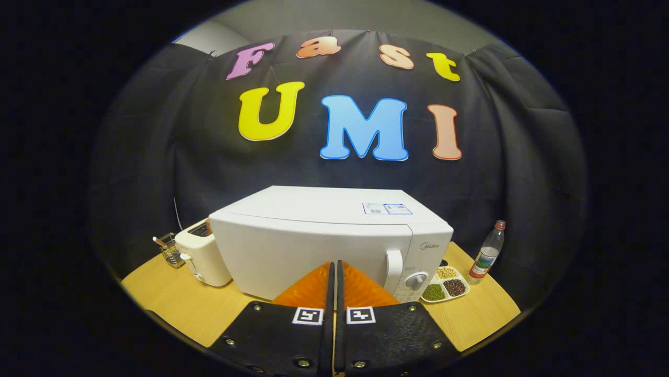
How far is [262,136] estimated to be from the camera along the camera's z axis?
62.8 cm

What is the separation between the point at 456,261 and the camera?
0.416 meters

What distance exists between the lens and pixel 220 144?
62.0cm

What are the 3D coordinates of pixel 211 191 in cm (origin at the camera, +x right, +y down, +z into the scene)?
(-62.5, -2.0, 66.2)

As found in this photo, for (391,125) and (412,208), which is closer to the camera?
(412,208)

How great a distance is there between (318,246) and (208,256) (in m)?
0.301

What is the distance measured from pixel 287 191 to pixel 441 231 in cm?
34.0

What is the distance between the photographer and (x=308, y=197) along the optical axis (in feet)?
1.158

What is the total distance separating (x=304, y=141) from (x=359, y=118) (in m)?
0.242

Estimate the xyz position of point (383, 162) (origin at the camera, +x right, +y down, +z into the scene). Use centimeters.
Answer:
(17.2, -14.8, 64.4)

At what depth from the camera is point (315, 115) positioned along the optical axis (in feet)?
2.009

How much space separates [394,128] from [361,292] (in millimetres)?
671

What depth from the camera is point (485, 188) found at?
595 millimetres

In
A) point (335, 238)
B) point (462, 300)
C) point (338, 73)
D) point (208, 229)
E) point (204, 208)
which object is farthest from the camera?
point (204, 208)

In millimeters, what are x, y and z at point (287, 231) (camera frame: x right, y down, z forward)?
(-67, 53, 206)

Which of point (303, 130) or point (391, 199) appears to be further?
point (303, 130)

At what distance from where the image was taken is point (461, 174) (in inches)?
24.41

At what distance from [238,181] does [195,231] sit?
40.0cm

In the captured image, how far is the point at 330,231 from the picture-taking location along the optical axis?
8.00 inches

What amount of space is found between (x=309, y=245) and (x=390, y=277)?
4.54 inches

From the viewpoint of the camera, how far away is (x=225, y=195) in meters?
0.672

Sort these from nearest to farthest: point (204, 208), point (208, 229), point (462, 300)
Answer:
point (462, 300) → point (208, 229) → point (204, 208)

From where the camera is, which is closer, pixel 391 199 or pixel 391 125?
pixel 391 199
